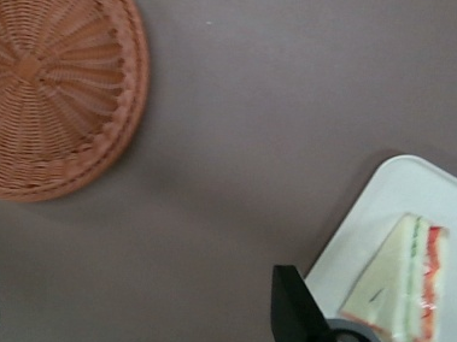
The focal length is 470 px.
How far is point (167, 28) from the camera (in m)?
0.53
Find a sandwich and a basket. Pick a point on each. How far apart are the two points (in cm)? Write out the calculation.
Sandwich: pixel (405, 283), depth ~ 45.2 cm
Basket: pixel (21, 63), depth ~ 54.6 cm
Gap in the image plane ~ 46.3 cm
Depth gap = 54.6 - 45.2 = 9.4 cm
Total distance = sqrt(gap in the image plane**2 + depth gap**2) = sqrt(46.3**2 + 9.4**2) = 47.2 cm
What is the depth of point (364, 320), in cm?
47.5
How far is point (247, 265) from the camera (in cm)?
54.4
